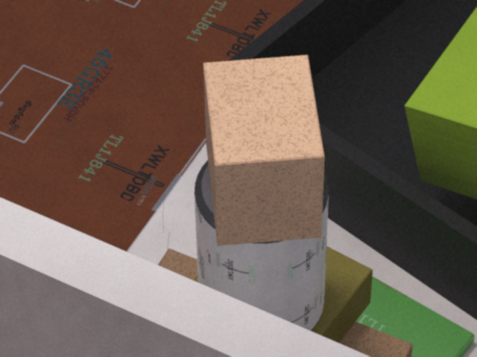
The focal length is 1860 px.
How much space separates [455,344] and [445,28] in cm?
29.4

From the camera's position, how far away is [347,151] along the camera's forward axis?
1223 millimetres

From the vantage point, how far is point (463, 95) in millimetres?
1192

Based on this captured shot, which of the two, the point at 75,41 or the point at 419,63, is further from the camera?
the point at 75,41

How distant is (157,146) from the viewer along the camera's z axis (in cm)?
227.2

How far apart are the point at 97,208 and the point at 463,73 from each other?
105.8cm

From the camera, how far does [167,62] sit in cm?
236.4

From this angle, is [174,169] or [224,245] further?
[174,169]

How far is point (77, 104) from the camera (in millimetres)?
2319

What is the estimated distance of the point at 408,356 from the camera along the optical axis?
3.704 feet

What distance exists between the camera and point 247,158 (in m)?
0.942

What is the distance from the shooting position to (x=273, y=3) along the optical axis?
2.430 metres

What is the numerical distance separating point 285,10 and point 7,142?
0.412m

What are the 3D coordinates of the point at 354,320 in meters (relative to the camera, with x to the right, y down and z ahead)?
(0.071, 0.087, 1.132)

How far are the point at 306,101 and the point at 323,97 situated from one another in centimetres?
38.7

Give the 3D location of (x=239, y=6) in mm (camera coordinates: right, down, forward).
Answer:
(1, -225, 2427)

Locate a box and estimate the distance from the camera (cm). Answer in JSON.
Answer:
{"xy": [264, 150], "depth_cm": 94.5}

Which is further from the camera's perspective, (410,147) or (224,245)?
(410,147)
